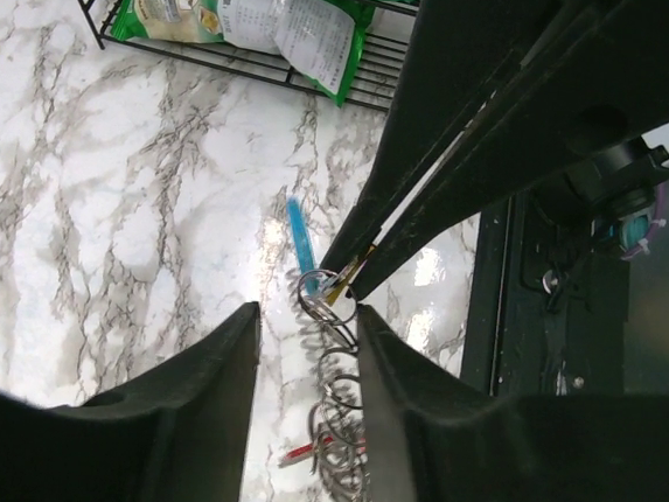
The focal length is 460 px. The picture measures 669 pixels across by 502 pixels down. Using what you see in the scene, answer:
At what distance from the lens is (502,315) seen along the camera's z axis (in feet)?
1.50

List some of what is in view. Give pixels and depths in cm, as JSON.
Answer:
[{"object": "yellow-orange key", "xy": [348, 279], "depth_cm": 12.6}]

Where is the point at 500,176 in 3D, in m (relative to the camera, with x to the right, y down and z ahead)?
(0.031, -0.014, 0.085)

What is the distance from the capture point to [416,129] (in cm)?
8.8

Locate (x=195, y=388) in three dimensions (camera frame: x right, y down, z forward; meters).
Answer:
(-0.025, 0.024, 0.080)

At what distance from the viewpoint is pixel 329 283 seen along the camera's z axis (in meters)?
0.13

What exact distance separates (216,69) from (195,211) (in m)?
0.17

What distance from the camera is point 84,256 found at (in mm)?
434

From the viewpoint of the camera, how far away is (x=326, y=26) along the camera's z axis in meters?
0.43

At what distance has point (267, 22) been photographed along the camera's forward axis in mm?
428

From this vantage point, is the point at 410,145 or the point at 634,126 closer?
the point at 634,126

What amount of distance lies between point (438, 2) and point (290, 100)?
46.4 centimetres

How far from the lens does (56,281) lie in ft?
1.39

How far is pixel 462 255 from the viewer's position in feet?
1.55

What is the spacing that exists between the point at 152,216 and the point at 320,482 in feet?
0.97

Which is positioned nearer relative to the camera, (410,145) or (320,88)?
(410,145)

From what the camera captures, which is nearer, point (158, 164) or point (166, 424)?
point (166, 424)

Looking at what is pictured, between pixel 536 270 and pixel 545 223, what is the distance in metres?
0.05
